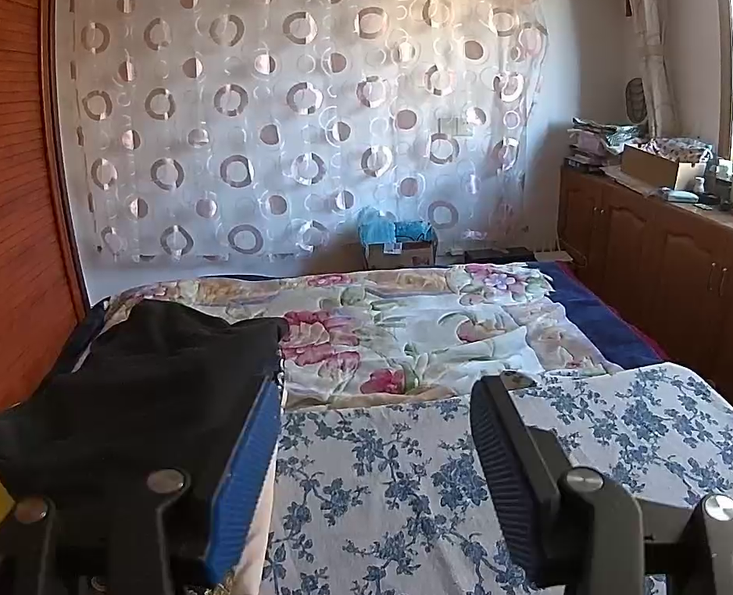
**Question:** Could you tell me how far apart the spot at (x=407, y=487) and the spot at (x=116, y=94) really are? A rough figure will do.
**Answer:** The distance from the spot at (x=407, y=487) to the spot at (x=116, y=94) is 202 cm.

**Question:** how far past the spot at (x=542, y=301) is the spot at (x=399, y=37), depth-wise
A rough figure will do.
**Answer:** The extra depth of the spot at (x=399, y=37) over the spot at (x=542, y=301) is 52 cm.

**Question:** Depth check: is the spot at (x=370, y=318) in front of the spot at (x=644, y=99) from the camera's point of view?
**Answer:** yes

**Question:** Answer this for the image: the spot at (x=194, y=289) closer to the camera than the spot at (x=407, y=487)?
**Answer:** no

